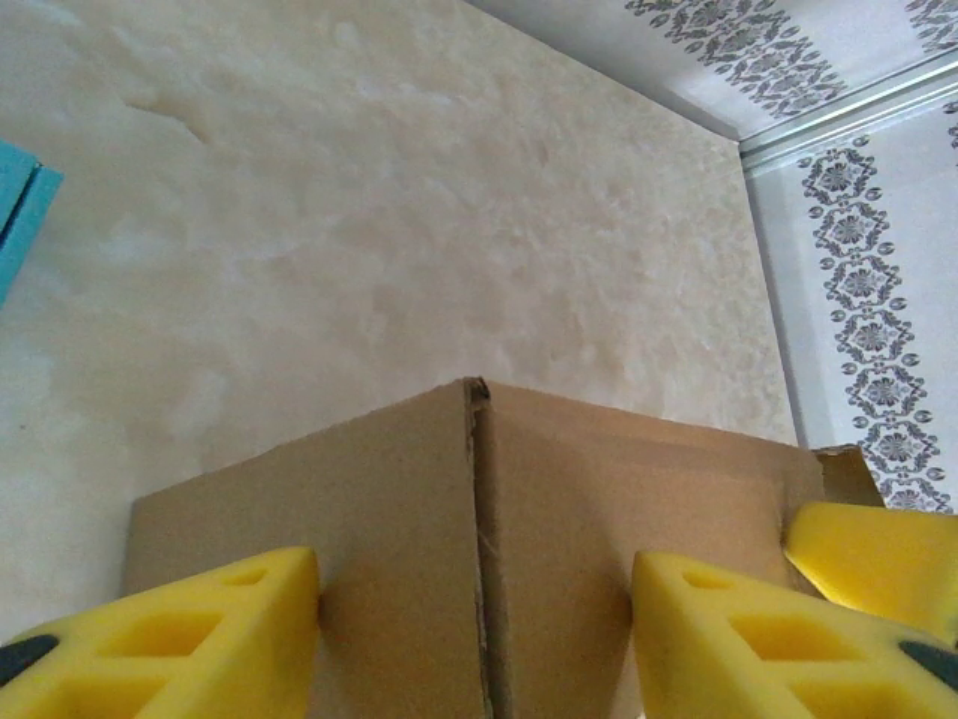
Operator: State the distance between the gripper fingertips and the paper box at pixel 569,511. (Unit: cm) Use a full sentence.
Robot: Right now, the paper box at pixel 569,511 is 2.0cm from the gripper tips.
